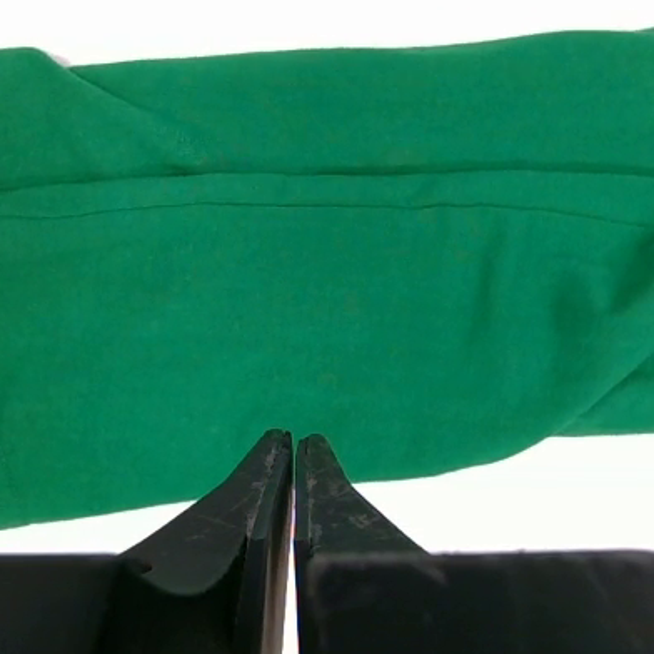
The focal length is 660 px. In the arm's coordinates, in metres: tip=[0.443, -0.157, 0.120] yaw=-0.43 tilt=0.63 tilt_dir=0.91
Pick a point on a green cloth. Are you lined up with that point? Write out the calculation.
Green cloth: pixel (441, 257)
Where the gripper would land if lowered straight down: (264, 341)
Error right in the image ≈ 0.064 m
Error up in the image ≈ 0.028 m
Image right, in the arm's axes = (cos(yaw), sin(yaw)) = (cos(-0.43), sin(-0.43)) = (0.909, -0.417)
Image up, in the arm's axes = (-sin(yaw), cos(yaw)) = (0.417, 0.909)
Move = error right · image right + error up · image up = 0.064 · (0.909, -0.417) + 0.028 · (0.417, 0.909) = (0.070, -0.001) m
Target = tip + move = (0.443, -0.157) + (0.070, -0.001) = (0.513, -0.158) m
Distance to move = √(0.070² + (-0.001)²) = 0.070 m
Lined up (within 0.02 m)? 0.070 ≥ 0.02, so no
